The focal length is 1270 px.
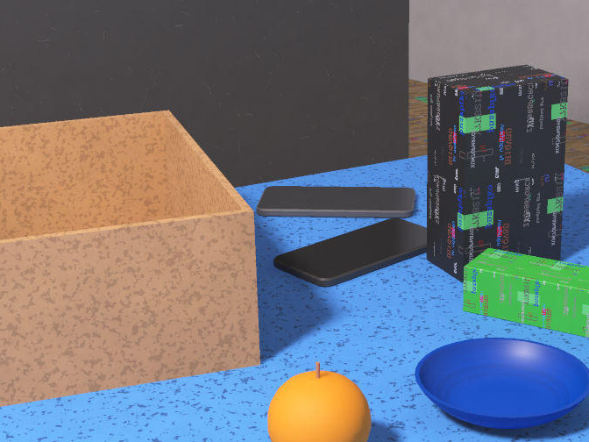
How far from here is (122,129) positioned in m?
1.15

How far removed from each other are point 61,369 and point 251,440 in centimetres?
15.2

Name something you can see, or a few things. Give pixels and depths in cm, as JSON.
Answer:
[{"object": "box", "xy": [495, 165], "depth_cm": 104.5}, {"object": "phone", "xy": [337, 202], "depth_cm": 125.2}, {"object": "bowl", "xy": [503, 381], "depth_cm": 88.9}]

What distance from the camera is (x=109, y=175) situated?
116.3cm

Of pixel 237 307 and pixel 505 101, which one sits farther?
pixel 505 101

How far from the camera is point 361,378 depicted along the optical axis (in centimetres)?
91.0

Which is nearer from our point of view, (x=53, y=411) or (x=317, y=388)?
(x=317, y=388)

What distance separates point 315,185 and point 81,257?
494mm

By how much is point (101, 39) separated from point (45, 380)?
0.68 metres

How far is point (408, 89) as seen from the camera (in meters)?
1.69

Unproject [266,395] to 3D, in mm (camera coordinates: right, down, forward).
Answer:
(-19, 122, 890)

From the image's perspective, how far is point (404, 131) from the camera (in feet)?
5.59

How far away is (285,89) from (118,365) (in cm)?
76.7

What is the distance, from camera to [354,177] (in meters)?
1.35

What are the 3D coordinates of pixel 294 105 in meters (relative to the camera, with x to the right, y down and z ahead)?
(-0.001, -0.148, 1.623)

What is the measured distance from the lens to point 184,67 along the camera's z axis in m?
1.54

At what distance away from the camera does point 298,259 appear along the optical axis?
1110 millimetres
